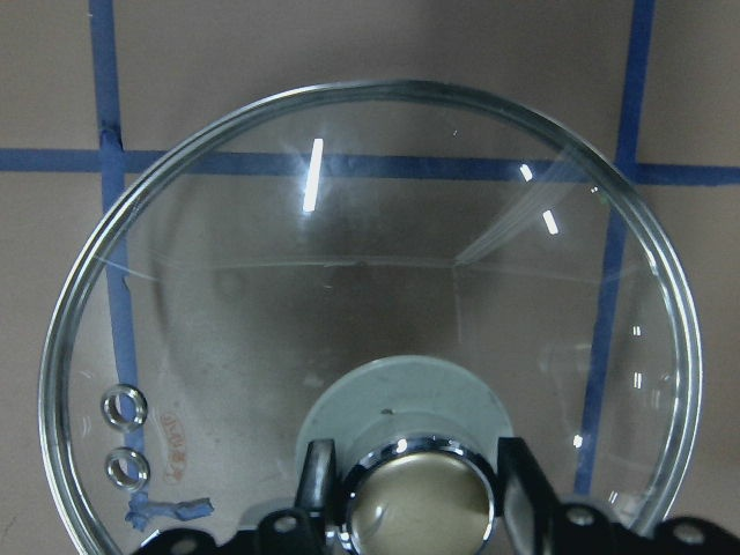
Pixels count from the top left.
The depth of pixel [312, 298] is 25.7 cm.
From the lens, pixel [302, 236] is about 25.0 cm away.
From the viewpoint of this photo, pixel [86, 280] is 17.7 cm away.
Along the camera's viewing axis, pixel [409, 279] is 25.9 cm out.
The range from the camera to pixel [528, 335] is 27.1 cm.
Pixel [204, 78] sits 23.2 cm from the camera.
